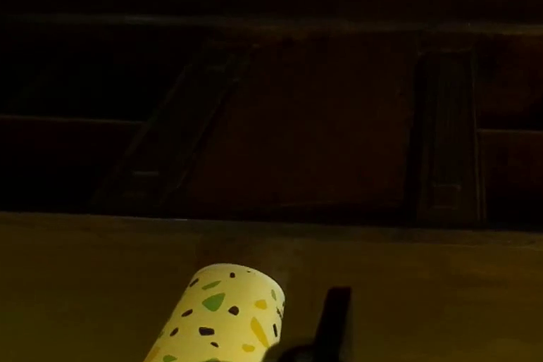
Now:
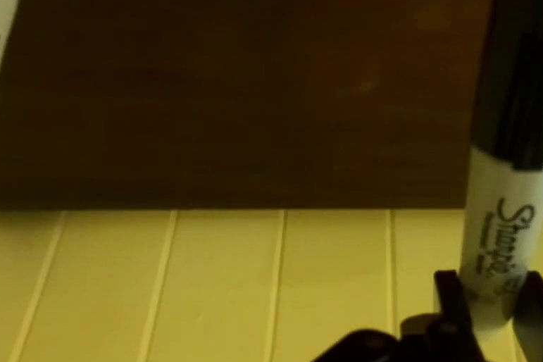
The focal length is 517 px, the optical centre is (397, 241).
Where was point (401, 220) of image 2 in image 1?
out of view
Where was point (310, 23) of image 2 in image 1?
[421, 349]
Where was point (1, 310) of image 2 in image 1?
out of view
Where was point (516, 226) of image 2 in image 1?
moved
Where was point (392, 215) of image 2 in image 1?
out of view
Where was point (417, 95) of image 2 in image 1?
out of view
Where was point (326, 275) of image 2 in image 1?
out of view
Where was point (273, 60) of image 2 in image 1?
out of view
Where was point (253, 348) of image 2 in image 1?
out of view
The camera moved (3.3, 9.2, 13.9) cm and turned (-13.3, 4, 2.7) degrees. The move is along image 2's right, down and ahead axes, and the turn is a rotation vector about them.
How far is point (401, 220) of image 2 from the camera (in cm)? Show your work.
Match in image 1: out of view, so can't triangulate
Depth ~ 38.3 cm
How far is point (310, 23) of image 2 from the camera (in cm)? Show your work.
Match in image 1: (421, 349)
Lens distortion: small
Corrected for the turn = (421, 349) rotated by (13.3, -4, -2.7) degrees = (387, 227)
Shift in y = 227 - 23 = 204 px
Pixels from centre = 227 - 241 = -14 px
Depth = (focal length * move down - pixels from centre * move ahead) / shift = (517 * 9.2 - (-14) * 13.9) / 204 = (4756.4 - (-194.6)) / 204 = 4951 / 204 = 24.3 cm
